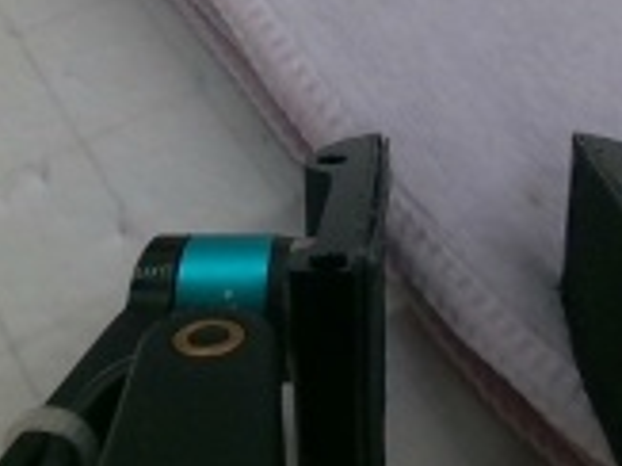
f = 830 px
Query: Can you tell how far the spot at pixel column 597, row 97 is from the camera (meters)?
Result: 0.118
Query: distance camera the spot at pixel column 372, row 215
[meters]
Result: 0.078
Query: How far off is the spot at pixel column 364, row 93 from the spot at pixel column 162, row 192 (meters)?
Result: 0.032
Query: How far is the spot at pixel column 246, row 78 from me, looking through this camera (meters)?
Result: 0.122
